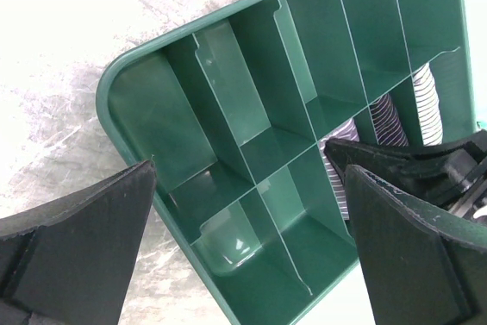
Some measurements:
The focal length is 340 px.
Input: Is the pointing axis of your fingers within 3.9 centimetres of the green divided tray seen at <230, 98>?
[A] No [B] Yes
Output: [A] No
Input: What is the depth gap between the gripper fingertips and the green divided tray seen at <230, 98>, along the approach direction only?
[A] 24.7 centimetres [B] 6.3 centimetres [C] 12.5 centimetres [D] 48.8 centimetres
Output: [C] 12.5 centimetres
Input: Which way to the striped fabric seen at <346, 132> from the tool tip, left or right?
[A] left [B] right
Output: [B] right
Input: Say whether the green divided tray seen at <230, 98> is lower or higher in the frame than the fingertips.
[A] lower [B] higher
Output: [B] higher
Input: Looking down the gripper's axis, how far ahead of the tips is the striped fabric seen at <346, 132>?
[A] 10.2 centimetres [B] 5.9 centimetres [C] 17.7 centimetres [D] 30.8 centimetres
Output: [A] 10.2 centimetres
